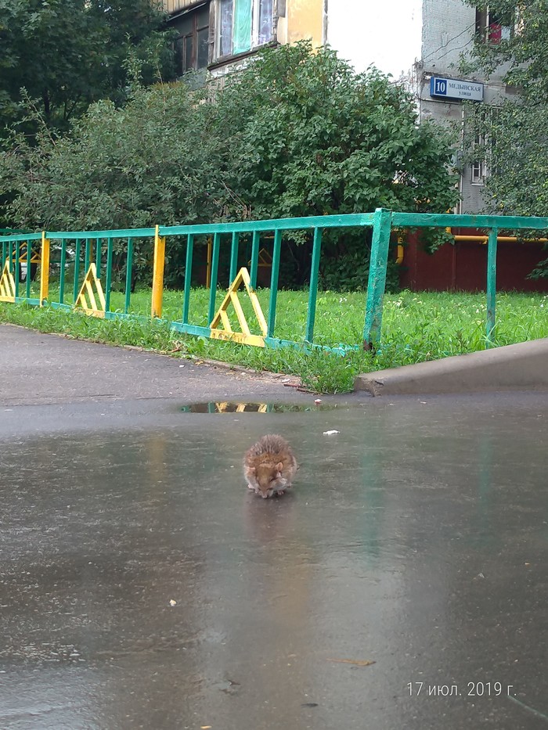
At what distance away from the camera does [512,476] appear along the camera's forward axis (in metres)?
4.75

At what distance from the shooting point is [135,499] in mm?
4348

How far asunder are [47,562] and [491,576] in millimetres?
1618

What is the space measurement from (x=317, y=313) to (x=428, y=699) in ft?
37.3

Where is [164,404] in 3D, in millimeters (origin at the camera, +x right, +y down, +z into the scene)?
(-831, 302, 7070)

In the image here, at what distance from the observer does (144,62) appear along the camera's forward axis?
2730 centimetres

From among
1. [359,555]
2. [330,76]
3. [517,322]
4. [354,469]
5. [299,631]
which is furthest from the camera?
[330,76]

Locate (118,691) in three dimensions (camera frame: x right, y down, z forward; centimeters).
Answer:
(-40, 84, 242)

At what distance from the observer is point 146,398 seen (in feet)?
24.1

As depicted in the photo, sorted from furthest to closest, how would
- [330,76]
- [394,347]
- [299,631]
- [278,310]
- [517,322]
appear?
[330,76] > [278,310] > [517,322] > [394,347] > [299,631]

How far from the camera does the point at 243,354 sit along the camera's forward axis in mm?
9094

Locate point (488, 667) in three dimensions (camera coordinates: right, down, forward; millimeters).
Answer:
(582, 821, 2541)

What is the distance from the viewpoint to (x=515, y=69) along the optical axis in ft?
70.7

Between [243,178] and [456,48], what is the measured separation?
629cm

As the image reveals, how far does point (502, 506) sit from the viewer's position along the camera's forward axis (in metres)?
4.20

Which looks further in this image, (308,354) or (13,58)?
(13,58)

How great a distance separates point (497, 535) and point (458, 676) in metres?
1.35

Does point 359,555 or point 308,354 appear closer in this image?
point 359,555

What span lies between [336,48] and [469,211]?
5.59 m

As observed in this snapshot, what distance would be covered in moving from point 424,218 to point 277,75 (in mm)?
15527

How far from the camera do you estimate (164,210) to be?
21031mm

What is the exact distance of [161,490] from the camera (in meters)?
4.53
